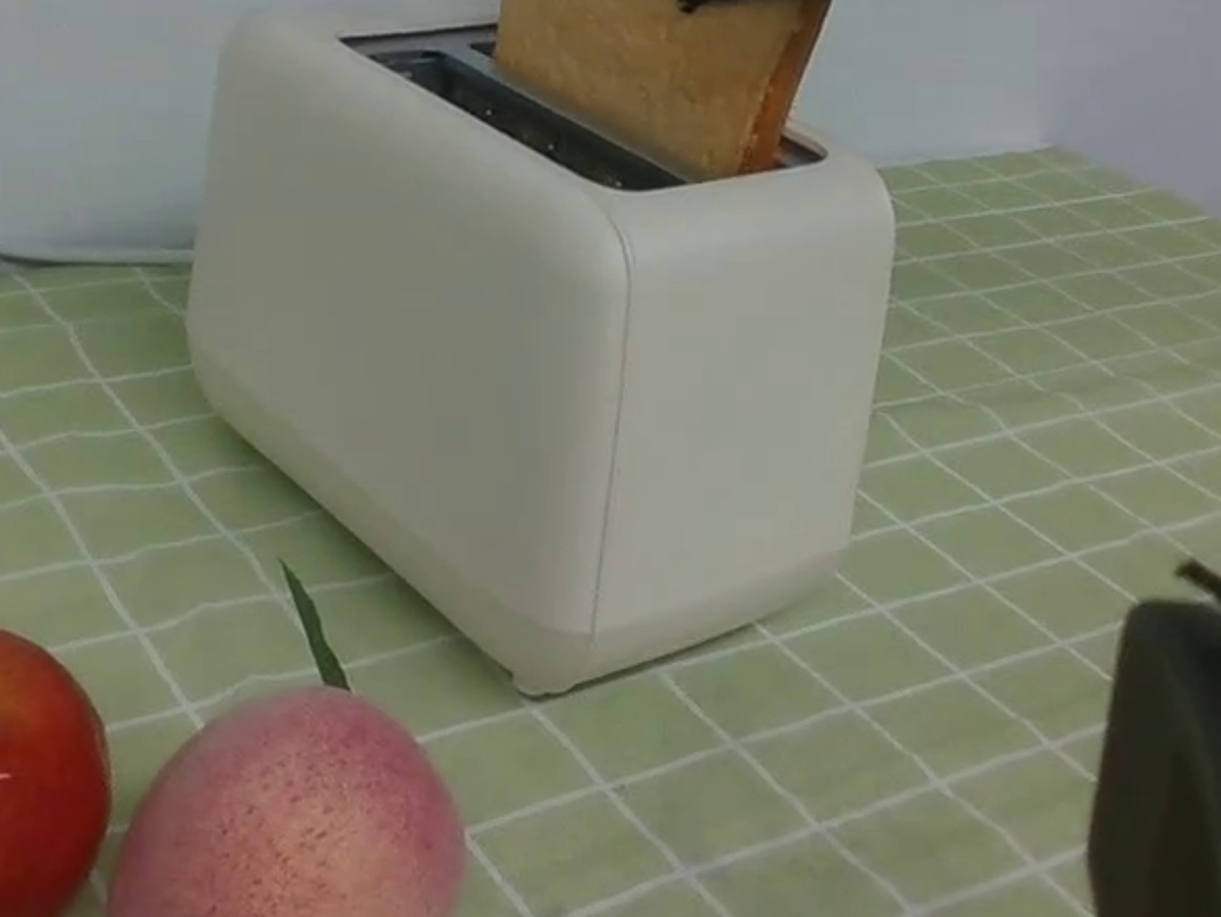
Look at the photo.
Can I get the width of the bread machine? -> approximately 17.0 cm
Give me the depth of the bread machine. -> approximately 52.2 cm
